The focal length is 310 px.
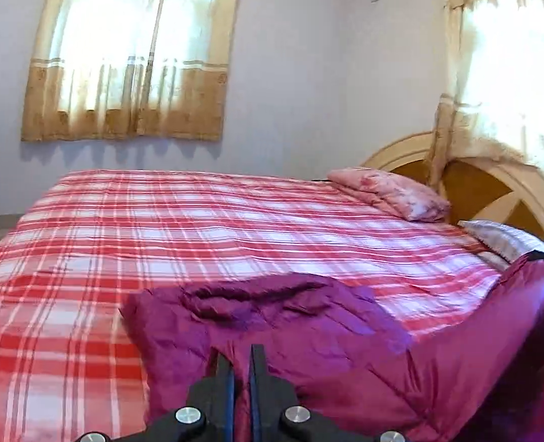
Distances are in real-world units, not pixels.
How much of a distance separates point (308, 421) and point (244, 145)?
243.0 centimetres

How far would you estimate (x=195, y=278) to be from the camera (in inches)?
21.68

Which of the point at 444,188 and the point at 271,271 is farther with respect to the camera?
the point at 444,188

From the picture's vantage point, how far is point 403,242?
3.358 ft

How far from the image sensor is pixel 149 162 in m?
2.15

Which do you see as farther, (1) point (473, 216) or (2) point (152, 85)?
(2) point (152, 85)

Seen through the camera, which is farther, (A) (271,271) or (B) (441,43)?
(B) (441,43)

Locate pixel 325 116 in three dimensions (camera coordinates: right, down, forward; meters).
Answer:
(0.476, -0.922, 2.583)

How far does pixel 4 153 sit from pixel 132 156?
1010 millimetres

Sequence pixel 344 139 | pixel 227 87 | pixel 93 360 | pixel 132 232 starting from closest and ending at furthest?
1. pixel 93 360
2. pixel 132 232
3. pixel 227 87
4. pixel 344 139

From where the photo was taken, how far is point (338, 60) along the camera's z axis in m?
2.45

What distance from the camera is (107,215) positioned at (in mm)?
769

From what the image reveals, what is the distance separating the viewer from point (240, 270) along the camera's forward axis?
614 millimetres

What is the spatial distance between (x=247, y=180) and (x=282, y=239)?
71.4 cm

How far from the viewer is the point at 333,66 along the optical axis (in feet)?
8.04

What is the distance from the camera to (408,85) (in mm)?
1808

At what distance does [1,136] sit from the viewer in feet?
5.06

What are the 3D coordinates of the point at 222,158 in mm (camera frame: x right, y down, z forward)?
(-371, -494, 2371)

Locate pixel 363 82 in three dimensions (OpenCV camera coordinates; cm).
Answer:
(74.9, -113.5, 226.4)

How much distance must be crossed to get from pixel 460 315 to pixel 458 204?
113.6 cm

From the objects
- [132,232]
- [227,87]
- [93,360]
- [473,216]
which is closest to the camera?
[93,360]

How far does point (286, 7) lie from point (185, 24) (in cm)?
83.8

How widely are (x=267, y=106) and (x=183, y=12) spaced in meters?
1.00
